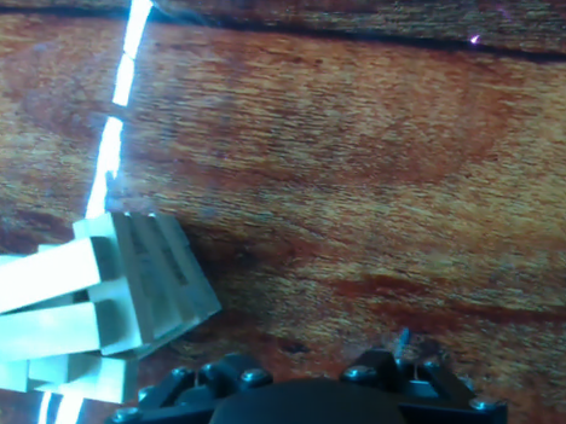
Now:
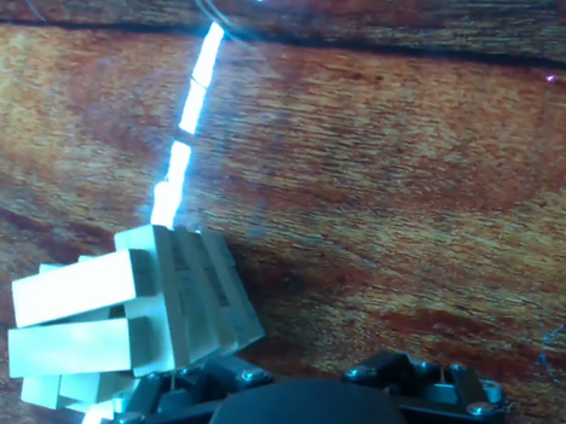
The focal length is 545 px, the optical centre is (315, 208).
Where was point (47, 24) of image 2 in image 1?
out of view
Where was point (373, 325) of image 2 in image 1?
[322, 292]
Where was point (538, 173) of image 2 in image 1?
[464, 147]
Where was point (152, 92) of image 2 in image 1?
[93, 77]
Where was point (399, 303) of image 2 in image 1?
[346, 271]
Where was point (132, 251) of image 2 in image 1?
[93, 239]
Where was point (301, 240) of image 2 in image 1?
[253, 218]
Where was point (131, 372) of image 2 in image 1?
[99, 352]
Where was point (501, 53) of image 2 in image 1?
[428, 37]
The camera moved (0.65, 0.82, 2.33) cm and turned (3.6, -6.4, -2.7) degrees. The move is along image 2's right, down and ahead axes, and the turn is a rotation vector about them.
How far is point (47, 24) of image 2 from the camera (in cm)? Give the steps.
Match in image 1: out of view, so can't triangulate
Depth ~ 44.6 cm
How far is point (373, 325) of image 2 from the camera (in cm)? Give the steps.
Match in image 1: (322, 292)
Lens distortion: small
Corrected for the turn = (322, 292) rotated by (-3.6, 6.4, 2.7) degrees = (379, 330)
Parallax in x = 379 - 373 = 6 px, too small to triangulate
Depth ~ 33.4 cm
